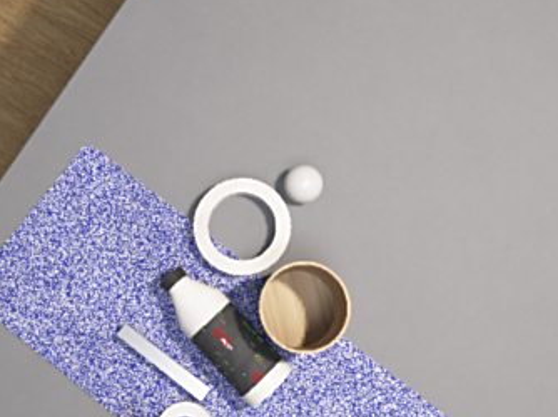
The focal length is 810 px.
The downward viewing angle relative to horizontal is 82 deg.
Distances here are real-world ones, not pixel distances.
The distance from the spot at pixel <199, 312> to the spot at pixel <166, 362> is 7 centimeters.
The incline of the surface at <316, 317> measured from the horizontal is 0 deg.
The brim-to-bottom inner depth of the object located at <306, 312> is 10 centimeters.
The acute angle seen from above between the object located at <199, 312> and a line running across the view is 46 deg.
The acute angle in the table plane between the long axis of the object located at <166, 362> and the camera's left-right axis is 36 deg.
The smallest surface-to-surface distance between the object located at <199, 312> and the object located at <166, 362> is 2 centimeters.
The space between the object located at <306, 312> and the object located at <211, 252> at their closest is 1 centimeter.
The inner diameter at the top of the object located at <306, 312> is 8 centimeters.
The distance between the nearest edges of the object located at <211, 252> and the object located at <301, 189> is 1 centimeter.
